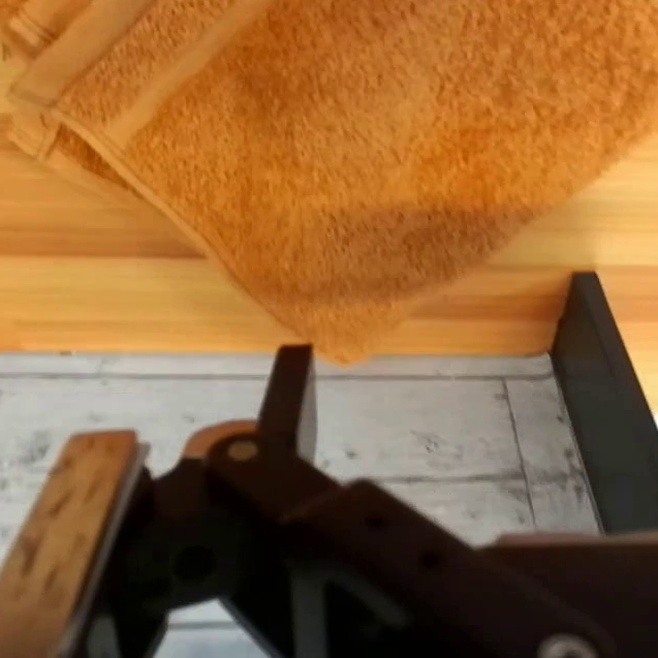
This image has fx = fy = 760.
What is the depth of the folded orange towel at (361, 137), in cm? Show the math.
Real size ~ 20.8 cm
Endpoints: (10, 137), (647, 137)
Size in the image = 647 - 10 = 637 px
Depth = focal length * real size / size in the image = 760 * 20.8 / 637 = 24.8 cm
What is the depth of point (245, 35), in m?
0.226
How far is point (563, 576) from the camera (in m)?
0.089
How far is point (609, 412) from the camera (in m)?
0.267
